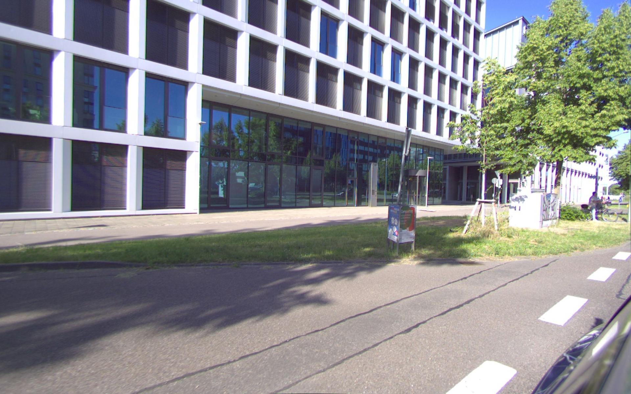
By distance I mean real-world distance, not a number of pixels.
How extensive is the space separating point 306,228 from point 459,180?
213ft

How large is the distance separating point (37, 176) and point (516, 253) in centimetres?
1683

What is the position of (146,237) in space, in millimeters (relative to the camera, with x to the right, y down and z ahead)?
(-5258, 1356, 10416)

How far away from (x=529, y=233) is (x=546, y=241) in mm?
698

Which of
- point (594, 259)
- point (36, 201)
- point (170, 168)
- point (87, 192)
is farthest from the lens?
point (170, 168)

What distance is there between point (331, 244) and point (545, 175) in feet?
211

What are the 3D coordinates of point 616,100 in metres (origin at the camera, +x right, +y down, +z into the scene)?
(13.61, -3.99, 14.58)

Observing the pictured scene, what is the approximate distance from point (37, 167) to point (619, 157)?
86491mm

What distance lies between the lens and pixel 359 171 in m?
29.6

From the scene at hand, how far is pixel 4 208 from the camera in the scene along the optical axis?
40.7ft

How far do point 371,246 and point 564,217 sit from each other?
13.5m

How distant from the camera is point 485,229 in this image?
33.5 feet

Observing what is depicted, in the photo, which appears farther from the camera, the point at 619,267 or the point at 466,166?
the point at 466,166

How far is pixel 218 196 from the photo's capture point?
1446 inches

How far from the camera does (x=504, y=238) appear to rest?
32.4 ft

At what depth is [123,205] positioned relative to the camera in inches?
591

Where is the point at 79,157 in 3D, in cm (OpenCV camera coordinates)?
(-996, -146, 1398)

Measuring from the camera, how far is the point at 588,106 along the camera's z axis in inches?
530

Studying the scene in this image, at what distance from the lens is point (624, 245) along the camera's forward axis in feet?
31.6

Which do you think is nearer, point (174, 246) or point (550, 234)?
point (174, 246)

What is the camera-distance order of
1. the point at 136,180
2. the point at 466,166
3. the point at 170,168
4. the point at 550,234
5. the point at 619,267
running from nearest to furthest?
the point at 619,267 → the point at 550,234 → the point at 136,180 → the point at 170,168 → the point at 466,166

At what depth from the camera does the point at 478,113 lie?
10645 millimetres

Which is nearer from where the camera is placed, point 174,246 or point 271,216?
point 174,246
